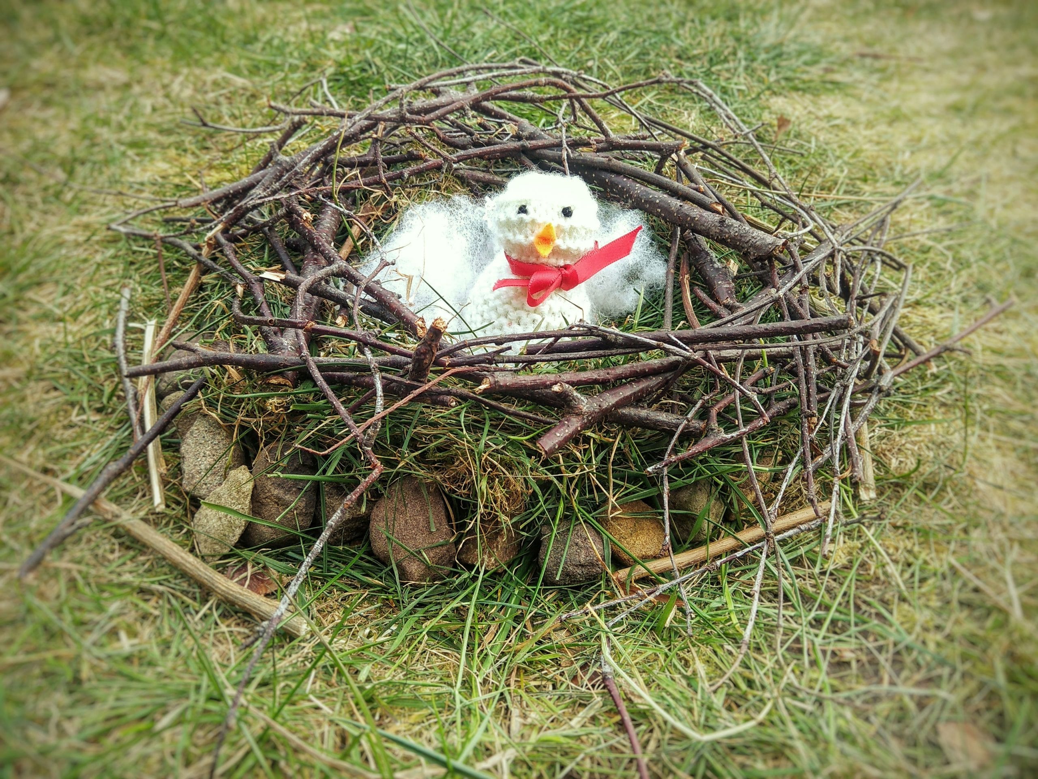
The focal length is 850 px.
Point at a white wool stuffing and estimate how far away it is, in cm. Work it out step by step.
Position in the image: (471, 245)
Edge pixels: (367, 256), (664, 258)
Span in the image = sqrt((664 - 367)^2 + (258 - 256)^2) = 297 px
Real span ≈ 11.4 cm
Depth = focal length * real span / span in the image = 850 * 11.4 / 297 = 32.6 cm
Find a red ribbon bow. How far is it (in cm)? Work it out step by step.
Position in the image: (566, 272)
Edge pixels: (495, 289), (633, 245)
Span in the image = sqrt((633 - 495)^2 + (289 - 245)^2) = 145 px
Real span ≈ 5.0 cm
Depth = focal length * real span / span in the image = 850 * 5.0 / 145 = 29.3 cm
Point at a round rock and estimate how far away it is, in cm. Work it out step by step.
Position in the image: (413, 531)
Edge pixels: (399, 480), (427, 581)
Span in the image = sqrt((427 - 399)^2 + (581 - 480)^2) = 105 px
Real span ≈ 3.5 cm
Depth = focal length * real span / span in the image = 850 * 3.5 / 105 = 28.3 cm
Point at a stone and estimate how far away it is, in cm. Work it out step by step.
Position in the image: (282, 494)
Edge pixels: (270, 545), (291, 444)
Span in the image = sqrt((291 - 270)^2 + (545 - 444)^2) = 103 px
Real span ≈ 3.5 cm
Depth = focal length * real span / span in the image = 850 * 3.5 / 103 = 28.9 cm
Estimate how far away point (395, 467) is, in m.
0.280
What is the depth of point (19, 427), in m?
0.284
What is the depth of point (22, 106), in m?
0.434
